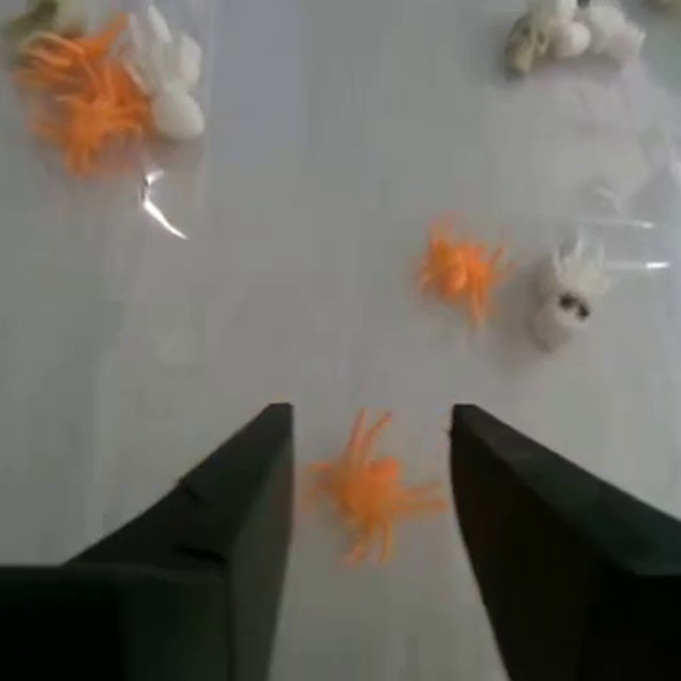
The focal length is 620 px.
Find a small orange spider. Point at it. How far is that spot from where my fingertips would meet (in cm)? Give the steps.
Where the fingertips would meet: at (386, 440), depth ~ 10.9 cm
Small orange spider: at (459, 271), depth ~ 16.4 cm
Forward = object depth - fingertip depth = 16.4 - 10.9 = 5.5 cm
Right of the fingertips ~ 2.5 cm
Down from the fingertips ~ -3.6 cm
Straight-line distance = sqrt(forward**2 + right**2 + down**2) = sqrt(5.5**2 + 2.5**2 + (-3.6)**2) = 7.0 cm
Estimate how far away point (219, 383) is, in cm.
13.8
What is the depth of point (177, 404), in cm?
13.4
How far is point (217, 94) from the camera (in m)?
0.180
